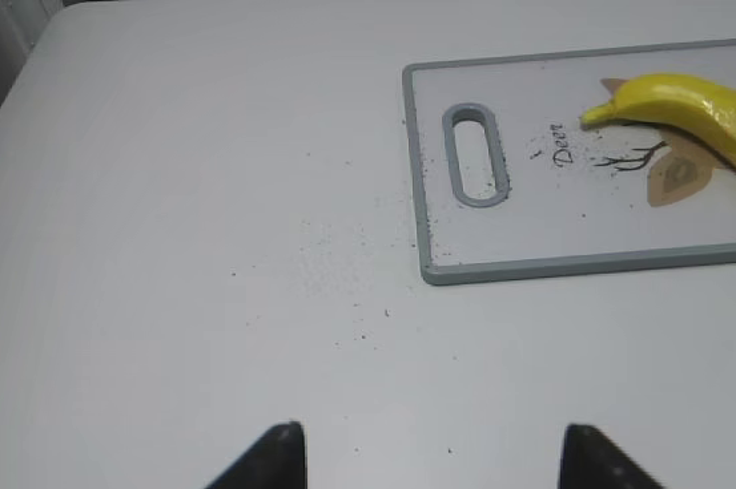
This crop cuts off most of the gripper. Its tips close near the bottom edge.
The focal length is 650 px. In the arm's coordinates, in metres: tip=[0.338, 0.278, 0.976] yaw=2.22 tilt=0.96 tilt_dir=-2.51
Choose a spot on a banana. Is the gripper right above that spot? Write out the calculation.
Banana: at (719, 116)
Where the gripper would land: below the picture
Gap right in the picture: about 0.201 m
Gap up in the picture: about 0.317 m
Picture right, in the arm's axes = (cos(yaw), sin(yaw)) = (cos(2.22), sin(2.22)) = (-0.605, 0.797)
Picture up, in the arm's axes = (-sin(yaw), cos(yaw)) = (-0.797, -0.605)
Move = gap right * picture right + gap up * picture up = 0.201 * (-0.605, 0.797) + 0.317 * (-0.797, -0.605) = (-0.374, -0.032) m
New position = tip + move = (0.338, 0.278) + (-0.374, -0.032) = (-0.036, 0.246) m
Length of the move = sqrt((-0.374)^2 + (-0.032)^2) = 0.375 m
Lined up (within 0.02 m)? 0.375 >= 0.02, so no
